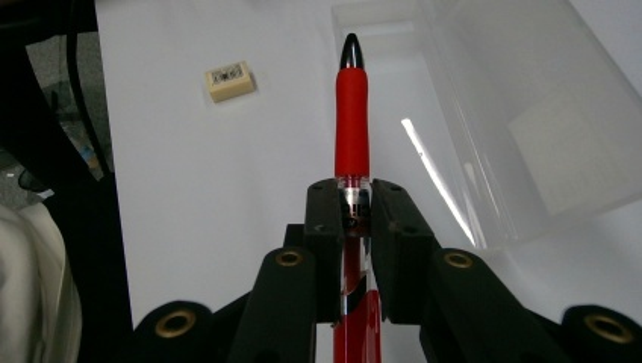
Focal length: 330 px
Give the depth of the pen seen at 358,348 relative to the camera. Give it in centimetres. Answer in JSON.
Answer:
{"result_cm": 8.5}
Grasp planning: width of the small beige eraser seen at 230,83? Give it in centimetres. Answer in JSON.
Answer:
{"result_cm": 3.1}
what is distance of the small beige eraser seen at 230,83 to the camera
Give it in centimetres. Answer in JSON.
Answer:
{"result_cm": 24.3}
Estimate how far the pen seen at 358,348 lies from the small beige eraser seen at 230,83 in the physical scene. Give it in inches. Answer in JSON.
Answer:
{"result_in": 8.3}
